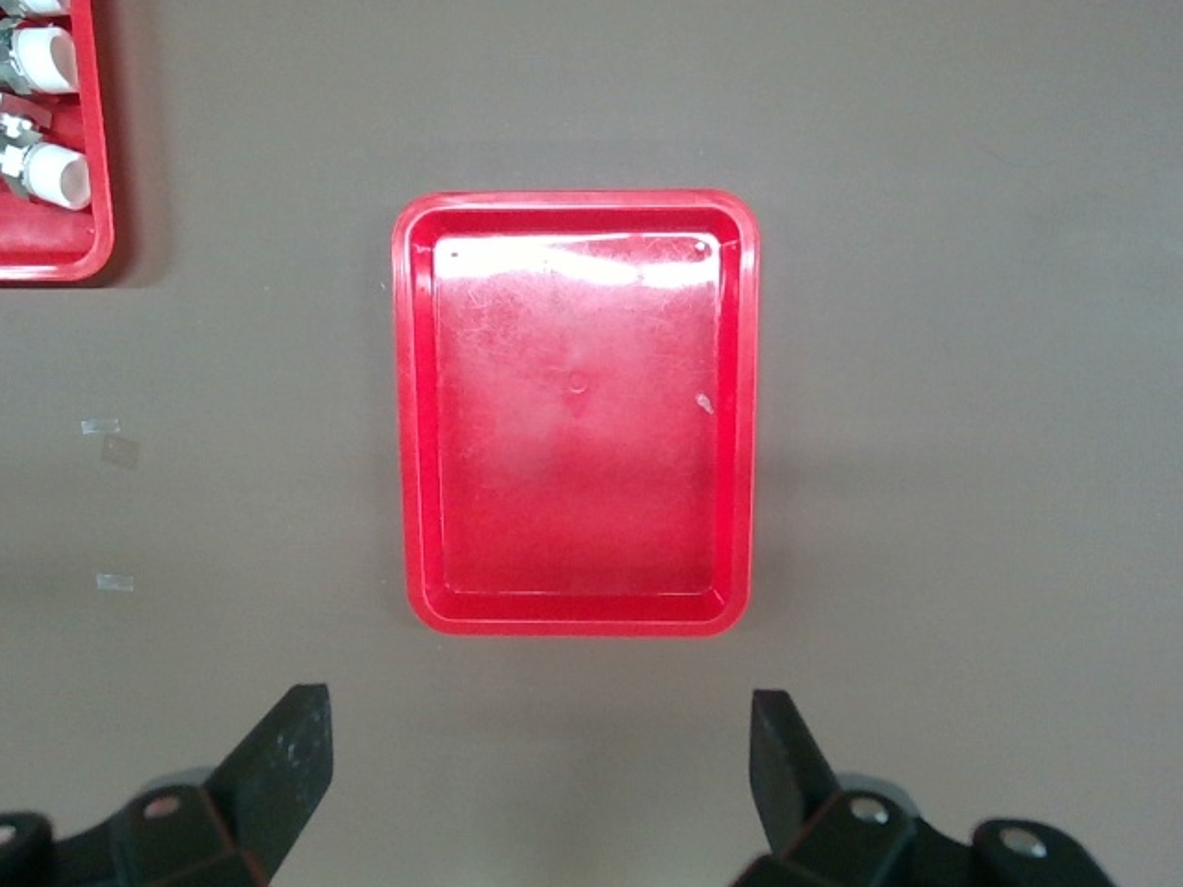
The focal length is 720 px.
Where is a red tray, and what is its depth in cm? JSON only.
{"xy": [577, 416], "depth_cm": 55.7}
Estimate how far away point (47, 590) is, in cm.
59.4
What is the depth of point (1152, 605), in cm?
56.6
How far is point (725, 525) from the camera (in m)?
0.55
